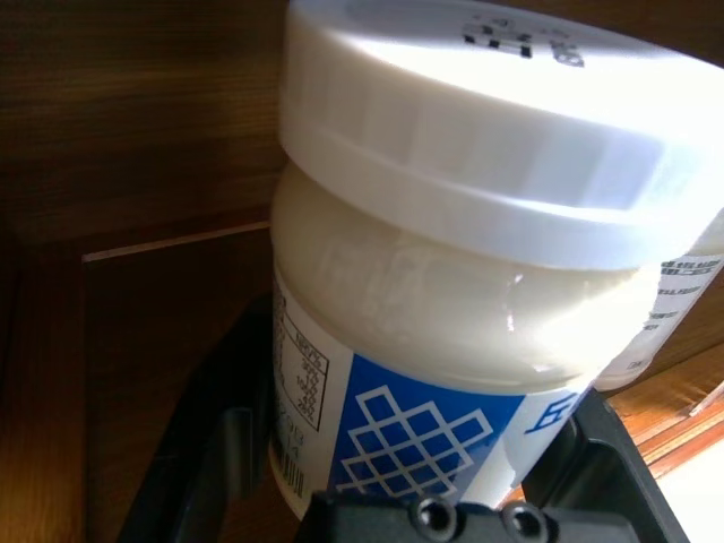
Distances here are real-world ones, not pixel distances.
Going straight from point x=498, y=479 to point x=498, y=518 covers 0.015 m.
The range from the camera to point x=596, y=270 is 0.055 m.
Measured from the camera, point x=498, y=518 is 0.055 m away.
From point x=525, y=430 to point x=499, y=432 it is 0.004 m.
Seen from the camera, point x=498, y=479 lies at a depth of 0.069 m.
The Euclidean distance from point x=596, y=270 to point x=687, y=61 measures 0.039 m.
